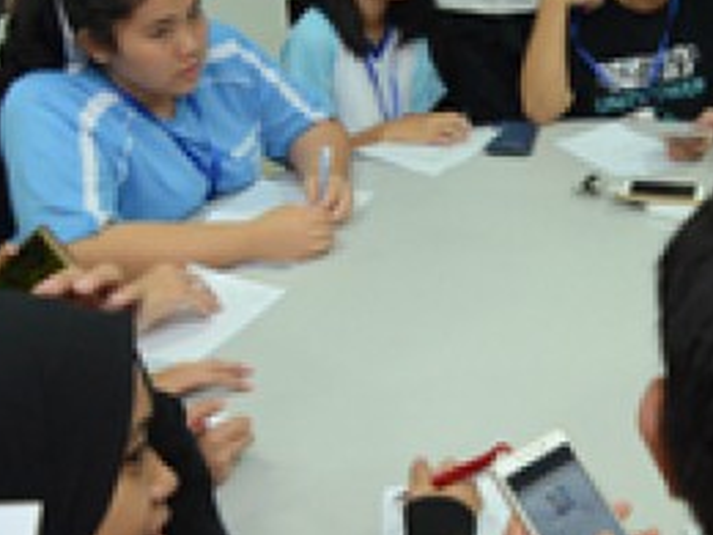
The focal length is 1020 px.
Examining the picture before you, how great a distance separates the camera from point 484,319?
4.88 ft

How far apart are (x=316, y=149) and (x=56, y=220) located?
515 millimetres

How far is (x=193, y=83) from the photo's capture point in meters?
1.95

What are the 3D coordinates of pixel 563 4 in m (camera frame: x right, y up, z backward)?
(0.48, 0.61, -2.28)

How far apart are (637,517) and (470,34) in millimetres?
2024

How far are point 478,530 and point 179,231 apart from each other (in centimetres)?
87

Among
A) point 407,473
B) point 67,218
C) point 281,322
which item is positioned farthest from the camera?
point 67,218

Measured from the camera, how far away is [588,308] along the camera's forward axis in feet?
4.87

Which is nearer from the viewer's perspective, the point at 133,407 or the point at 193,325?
the point at 133,407

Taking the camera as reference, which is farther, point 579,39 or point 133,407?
point 579,39

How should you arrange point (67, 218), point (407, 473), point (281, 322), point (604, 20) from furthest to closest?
point (604, 20), point (67, 218), point (281, 322), point (407, 473)

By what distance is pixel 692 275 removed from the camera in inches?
23.7

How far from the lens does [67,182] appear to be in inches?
73.5

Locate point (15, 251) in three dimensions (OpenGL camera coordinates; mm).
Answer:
(-455, 29, -1584)

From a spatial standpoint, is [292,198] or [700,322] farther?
[292,198]

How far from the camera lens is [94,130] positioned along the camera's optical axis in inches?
74.8

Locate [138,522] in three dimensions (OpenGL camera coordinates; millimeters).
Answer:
(-180, -223, -996)

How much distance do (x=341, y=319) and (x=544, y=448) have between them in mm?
548

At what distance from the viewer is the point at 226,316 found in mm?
1585

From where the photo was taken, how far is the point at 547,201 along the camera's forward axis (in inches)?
73.0

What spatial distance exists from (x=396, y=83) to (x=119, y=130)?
0.75 m

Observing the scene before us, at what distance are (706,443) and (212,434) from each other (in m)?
0.75

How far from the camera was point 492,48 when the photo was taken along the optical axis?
2.81 m
